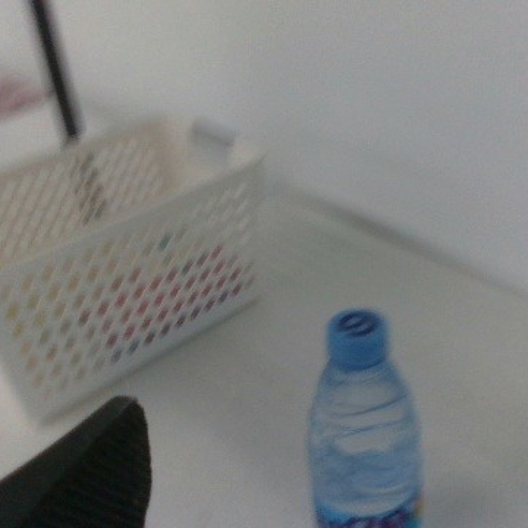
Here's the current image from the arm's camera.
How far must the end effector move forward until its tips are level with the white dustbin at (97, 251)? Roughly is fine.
36 centimetres.
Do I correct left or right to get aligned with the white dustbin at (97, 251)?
Left.
